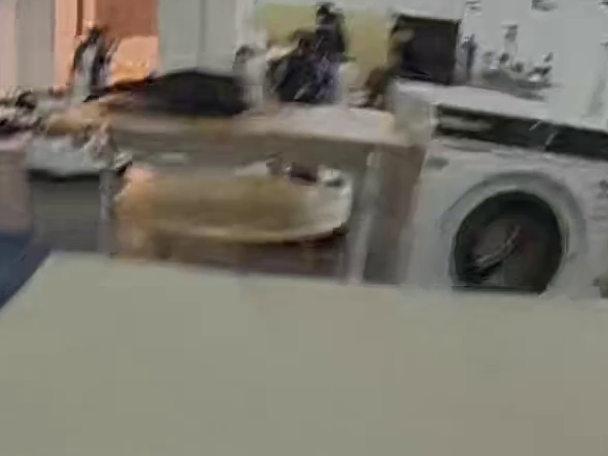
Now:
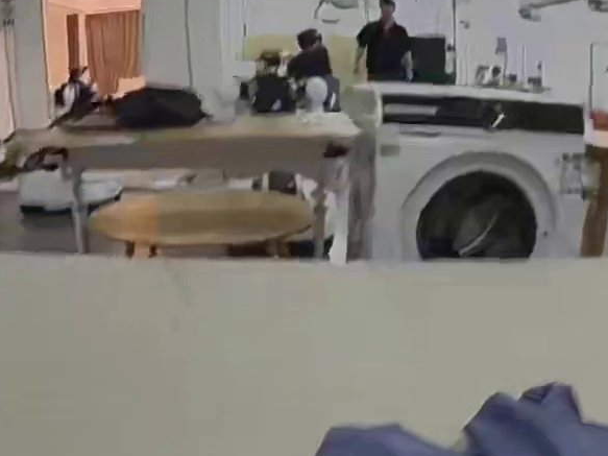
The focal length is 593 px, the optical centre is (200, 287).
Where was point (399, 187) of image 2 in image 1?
[441, 200]
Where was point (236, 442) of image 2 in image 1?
out of view
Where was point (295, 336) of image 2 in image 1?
[380, 380]
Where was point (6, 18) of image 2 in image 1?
out of view
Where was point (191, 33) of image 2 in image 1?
out of view
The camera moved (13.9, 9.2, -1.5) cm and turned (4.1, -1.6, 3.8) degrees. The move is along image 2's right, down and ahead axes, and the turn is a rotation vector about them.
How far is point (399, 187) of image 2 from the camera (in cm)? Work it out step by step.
Same point in image 1: (441, 200)
Lens distortion: too large to triangulate
Depth ≈ 145.4 cm
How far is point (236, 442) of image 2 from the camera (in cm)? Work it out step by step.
Same point in image 1: out of view, so can't triangulate
Depth ≈ 50.9 cm
